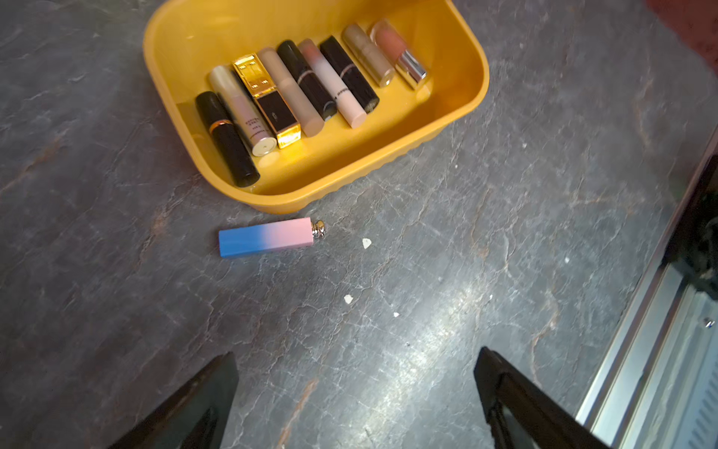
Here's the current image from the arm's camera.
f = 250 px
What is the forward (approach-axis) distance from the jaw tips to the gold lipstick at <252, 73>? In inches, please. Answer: about 7 in
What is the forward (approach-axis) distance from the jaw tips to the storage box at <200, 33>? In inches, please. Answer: about 7 in
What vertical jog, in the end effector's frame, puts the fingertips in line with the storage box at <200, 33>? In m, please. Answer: up 0.12 m
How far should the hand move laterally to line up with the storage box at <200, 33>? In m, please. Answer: left 0.12 m
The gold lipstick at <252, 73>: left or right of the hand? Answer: left
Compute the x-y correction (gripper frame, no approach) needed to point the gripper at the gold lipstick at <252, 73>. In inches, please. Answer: left 4 in and up 4 in
